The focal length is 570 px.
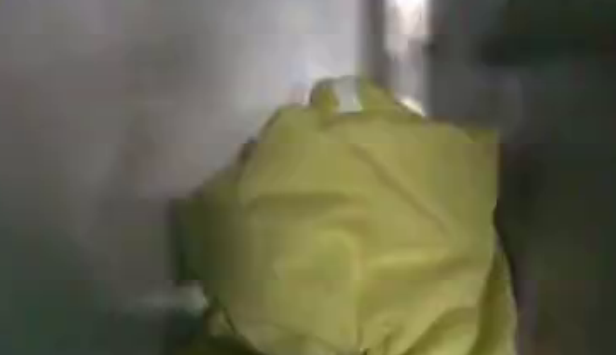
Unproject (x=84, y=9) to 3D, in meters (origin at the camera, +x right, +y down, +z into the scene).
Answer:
(-0.064, -0.048, 0.163)

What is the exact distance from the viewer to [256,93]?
18.9cm

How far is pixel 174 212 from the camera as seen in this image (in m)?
0.18

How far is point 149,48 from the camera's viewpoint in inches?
6.78

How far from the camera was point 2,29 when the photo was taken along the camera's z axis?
153mm

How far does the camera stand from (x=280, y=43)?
0.631 ft

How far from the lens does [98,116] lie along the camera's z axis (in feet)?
0.54

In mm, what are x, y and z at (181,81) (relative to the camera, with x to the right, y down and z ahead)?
(-40, -30, 177)

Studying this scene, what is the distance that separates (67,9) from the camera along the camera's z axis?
6.33 inches

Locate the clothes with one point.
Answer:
(362, 246)

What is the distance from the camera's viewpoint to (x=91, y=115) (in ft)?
0.54
